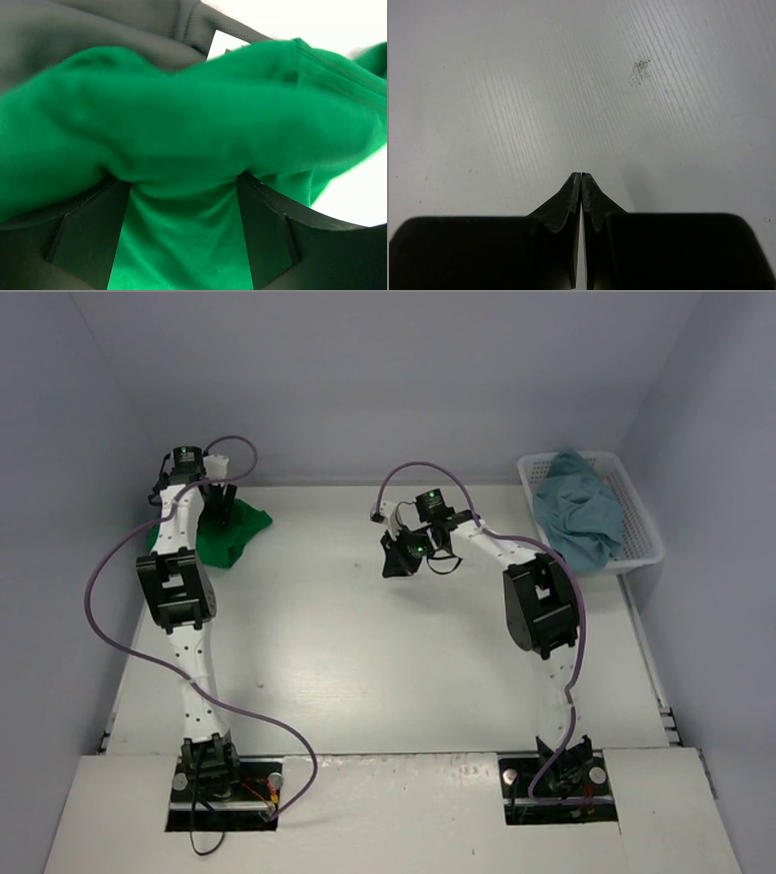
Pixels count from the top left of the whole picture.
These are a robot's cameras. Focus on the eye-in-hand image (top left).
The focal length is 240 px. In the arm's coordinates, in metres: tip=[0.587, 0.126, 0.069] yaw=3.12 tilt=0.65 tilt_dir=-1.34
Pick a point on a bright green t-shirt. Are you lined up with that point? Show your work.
Bright green t-shirt: at (181, 121)
Spot straight below the gripper: (182, 176)
Gap right in the picture ≈ 0.009 m
Gap up in the picture ≈ 0.040 m
Picture right, in the arm's axes = (cos(yaw), sin(yaw)) = (cos(3.12), sin(3.12)) = (-1.000, 0.022)
Picture up, in the arm's axes = (-sin(yaw), cos(yaw)) = (-0.022, -1.000)
Move = gap right × picture right + gap up × picture up = 0.009 × (-1.000, 0.022) + 0.040 × (-0.022, -1.000) = (-0.010, -0.040) m
New position = tip + move = (0.587, 0.126) + (-0.010, -0.040) = (0.577, 0.086) m
Distance to move = √((-0.010)² + (-0.040)²) = 0.041 m
Lined up (within 0.02 m)? 0.041 ≥ 0.02, so no
